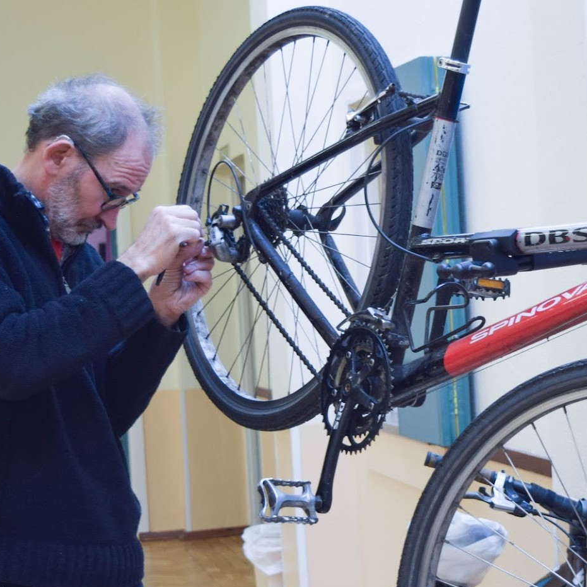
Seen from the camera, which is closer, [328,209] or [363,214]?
[328,209]

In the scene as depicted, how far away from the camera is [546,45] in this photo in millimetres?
1565

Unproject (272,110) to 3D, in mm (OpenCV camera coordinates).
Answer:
(-63, -558, 2894)

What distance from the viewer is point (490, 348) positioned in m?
1.03

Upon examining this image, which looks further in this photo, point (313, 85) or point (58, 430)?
point (313, 85)

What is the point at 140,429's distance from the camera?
524 cm

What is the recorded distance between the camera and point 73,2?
511cm

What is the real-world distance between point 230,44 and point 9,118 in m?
1.35

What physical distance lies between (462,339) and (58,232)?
2.24 feet

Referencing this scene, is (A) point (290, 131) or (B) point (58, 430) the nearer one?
(B) point (58, 430)

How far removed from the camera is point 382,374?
3.77ft

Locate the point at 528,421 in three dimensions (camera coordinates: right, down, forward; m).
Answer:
(0.26, 0.14, 1.03)

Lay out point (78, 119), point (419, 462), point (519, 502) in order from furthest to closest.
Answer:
point (419, 462) > point (78, 119) > point (519, 502)

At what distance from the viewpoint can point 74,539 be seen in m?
1.33

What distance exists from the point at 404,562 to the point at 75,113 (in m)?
0.80

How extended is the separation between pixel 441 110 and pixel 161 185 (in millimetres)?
4116

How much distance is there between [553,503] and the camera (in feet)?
4.02

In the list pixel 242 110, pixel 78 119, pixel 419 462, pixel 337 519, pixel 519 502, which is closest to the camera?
pixel 519 502

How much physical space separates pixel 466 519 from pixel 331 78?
183cm

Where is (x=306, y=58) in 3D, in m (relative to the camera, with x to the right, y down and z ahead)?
(0.04, -0.72, 2.92)

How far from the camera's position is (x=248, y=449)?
5.16 m

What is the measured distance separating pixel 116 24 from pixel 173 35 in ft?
1.05

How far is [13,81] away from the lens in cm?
501
